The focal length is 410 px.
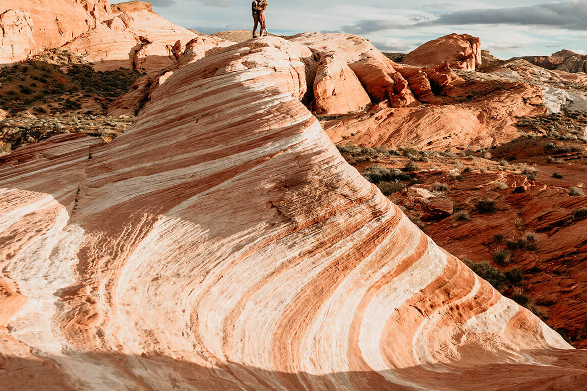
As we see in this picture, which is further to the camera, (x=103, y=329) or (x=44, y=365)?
(x=103, y=329)

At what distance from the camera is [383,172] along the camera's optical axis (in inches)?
783

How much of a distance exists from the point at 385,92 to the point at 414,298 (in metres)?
29.2

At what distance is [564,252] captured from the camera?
12018 millimetres

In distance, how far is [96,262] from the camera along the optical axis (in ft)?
18.2

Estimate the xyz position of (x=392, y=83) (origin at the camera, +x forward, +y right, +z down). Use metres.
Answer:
(33.95, 7.97, -9.08)

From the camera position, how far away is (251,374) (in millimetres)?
4384

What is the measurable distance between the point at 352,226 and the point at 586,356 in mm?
4457

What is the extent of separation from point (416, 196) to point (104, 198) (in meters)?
12.7

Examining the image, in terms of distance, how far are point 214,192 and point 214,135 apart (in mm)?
1706

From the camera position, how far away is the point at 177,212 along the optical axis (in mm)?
6746

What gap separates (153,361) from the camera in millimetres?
3730

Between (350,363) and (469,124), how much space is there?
29650mm

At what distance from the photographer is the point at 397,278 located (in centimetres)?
696

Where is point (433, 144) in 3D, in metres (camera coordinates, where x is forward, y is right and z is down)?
(29.25, 9.72, -3.56)

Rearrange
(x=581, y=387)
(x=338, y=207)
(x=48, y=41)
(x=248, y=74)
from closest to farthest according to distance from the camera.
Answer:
(x=581, y=387) → (x=338, y=207) → (x=248, y=74) → (x=48, y=41)

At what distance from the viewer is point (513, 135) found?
31.2m

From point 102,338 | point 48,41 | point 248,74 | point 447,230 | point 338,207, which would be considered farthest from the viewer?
point 48,41

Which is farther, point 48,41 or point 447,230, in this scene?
point 48,41

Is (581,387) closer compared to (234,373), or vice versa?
(234,373)

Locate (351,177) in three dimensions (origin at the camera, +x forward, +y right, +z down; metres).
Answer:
(7.70, 1.07, -0.32)

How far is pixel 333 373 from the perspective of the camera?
5126 millimetres

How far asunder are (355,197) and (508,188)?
11615 millimetres
